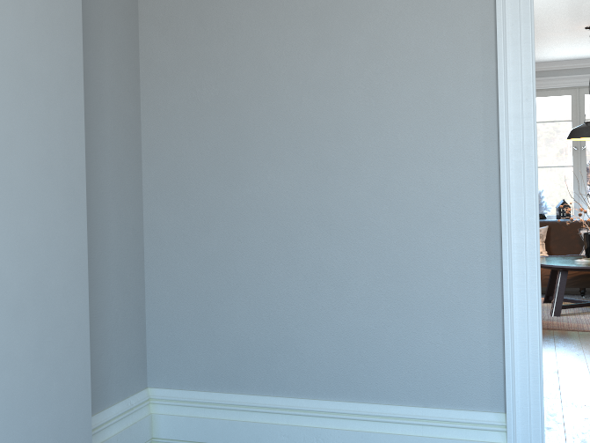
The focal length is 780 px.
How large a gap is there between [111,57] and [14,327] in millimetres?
1440

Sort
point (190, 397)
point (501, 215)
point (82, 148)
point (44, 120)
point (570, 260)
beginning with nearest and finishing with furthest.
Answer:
point (44, 120) → point (82, 148) → point (501, 215) → point (190, 397) → point (570, 260)

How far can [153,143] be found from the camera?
11.3 feet

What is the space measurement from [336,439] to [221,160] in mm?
1248

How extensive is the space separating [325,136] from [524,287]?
0.96 metres

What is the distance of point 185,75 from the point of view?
11.1ft

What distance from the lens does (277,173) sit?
10.7 feet

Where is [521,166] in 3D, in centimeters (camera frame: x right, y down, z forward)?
(85, -21, 298)

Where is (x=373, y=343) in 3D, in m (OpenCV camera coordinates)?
(0.31, 0.49, 3.19)

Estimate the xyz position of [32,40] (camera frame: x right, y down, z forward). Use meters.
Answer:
(-0.77, -0.53, 2.23)

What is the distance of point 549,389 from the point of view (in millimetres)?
4811

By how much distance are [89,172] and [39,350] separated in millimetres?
968

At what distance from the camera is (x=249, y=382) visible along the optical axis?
132 inches

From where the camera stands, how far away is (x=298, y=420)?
129 inches

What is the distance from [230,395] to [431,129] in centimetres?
140

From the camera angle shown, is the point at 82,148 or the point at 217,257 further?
the point at 217,257

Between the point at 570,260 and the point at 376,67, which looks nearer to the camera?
the point at 376,67

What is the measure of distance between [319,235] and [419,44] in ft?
2.82

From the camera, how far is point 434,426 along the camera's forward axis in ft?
10.2

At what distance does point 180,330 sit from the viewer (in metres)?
3.43

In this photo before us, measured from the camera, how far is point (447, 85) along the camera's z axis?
10.0ft

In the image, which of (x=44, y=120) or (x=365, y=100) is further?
(x=365, y=100)

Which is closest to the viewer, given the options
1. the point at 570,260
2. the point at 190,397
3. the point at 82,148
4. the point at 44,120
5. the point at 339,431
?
the point at 44,120
